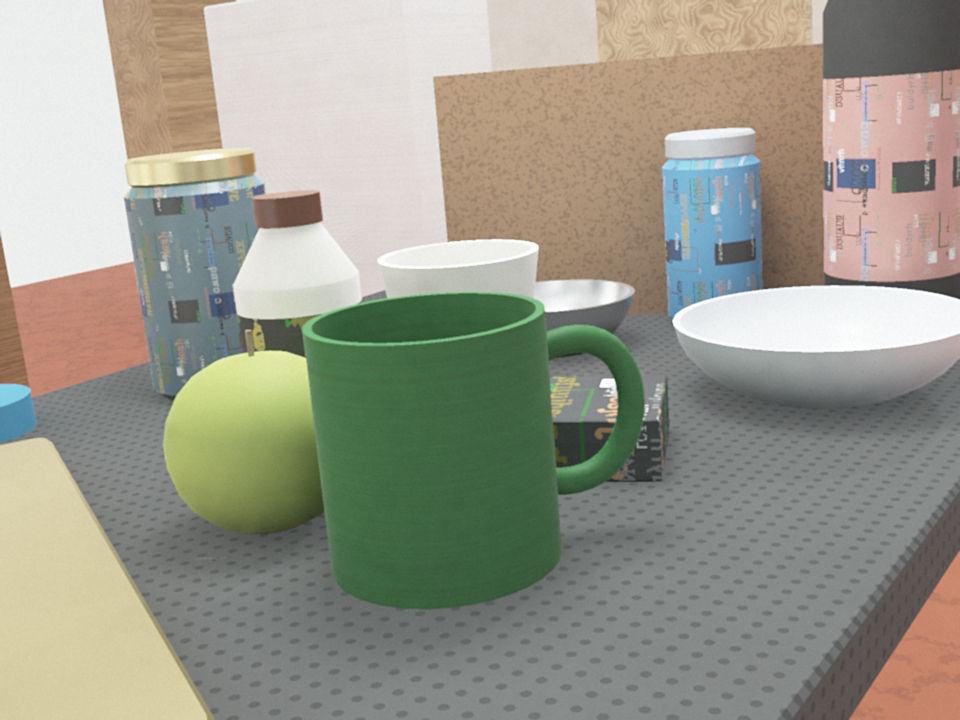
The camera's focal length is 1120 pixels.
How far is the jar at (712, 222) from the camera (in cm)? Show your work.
Real size ≈ 5.8 cm
Opposite edges: (665, 225), (760, 221)
Apparent size = sqrt((760 - 665)^2 + (225 - 221)^2) = 95 px
Depth = focal length * real size / apparent size = 1120 * 5.8 / 95 = 68.4 cm
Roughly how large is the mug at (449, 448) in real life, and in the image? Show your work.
Real size ≈ 11.7 cm
Opposite edges: (319, 465), (641, 425)
Apparent size = sqrt((641 - 319)^2 + (465 - 425)^2) = 324 px
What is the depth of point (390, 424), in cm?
35.3
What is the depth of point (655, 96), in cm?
73.6
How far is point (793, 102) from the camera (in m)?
0.730
